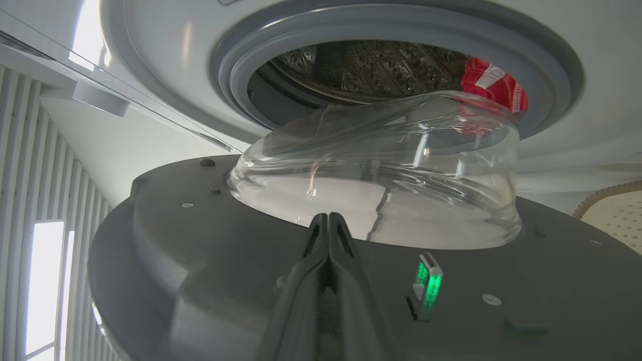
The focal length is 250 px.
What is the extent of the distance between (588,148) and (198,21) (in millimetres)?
375

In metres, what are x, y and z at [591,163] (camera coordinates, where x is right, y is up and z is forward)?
(0.330, 0.020, 0.280)

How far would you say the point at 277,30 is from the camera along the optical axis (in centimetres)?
13.9

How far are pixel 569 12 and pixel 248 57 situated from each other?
17.2cm

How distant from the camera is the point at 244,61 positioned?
176 mm

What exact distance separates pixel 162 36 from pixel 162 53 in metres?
0.027

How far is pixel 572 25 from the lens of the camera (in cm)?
9.8

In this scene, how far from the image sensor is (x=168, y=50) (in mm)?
172

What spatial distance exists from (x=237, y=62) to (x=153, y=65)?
0.076 m

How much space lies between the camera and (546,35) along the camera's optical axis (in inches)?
4.25

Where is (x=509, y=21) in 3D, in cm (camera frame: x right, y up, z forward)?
(8.6, 7.1, 10.6)

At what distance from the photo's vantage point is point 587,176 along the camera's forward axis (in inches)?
12.63

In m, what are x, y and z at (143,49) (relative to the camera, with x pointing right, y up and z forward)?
(-0.126, 0.094, 0.172)

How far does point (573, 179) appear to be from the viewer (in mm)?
354

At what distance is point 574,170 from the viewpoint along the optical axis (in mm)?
314

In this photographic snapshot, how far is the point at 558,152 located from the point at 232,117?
397 millimetres

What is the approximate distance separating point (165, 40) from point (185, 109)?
0.500 feet

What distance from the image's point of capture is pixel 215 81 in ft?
0.722
